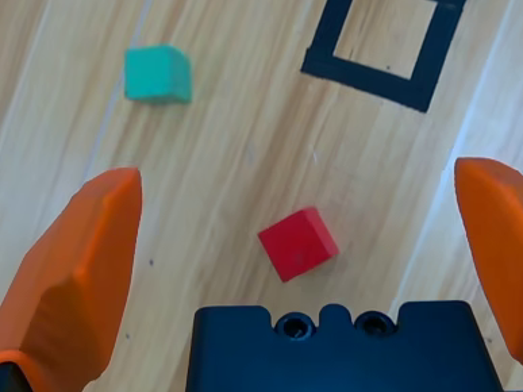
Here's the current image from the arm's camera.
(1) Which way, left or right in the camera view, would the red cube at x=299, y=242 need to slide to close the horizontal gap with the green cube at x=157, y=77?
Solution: Left.
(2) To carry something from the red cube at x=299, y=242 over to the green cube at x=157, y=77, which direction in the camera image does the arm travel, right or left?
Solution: Left.
